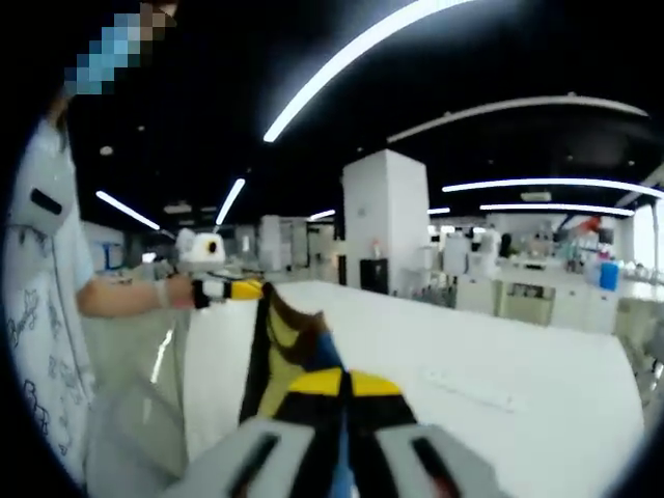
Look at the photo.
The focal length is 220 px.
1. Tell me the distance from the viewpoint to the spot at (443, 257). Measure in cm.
Close to 243.6 centimetres.
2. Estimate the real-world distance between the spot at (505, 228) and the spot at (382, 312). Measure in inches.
I get 253.6 inches.
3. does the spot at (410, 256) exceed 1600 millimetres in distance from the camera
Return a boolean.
true
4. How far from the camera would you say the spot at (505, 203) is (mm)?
The depth is 4822 millimetres.
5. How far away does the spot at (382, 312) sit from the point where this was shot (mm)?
I'd estimate 1084 millimetres.
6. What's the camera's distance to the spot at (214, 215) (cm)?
Maybe 564.2 centimetres.
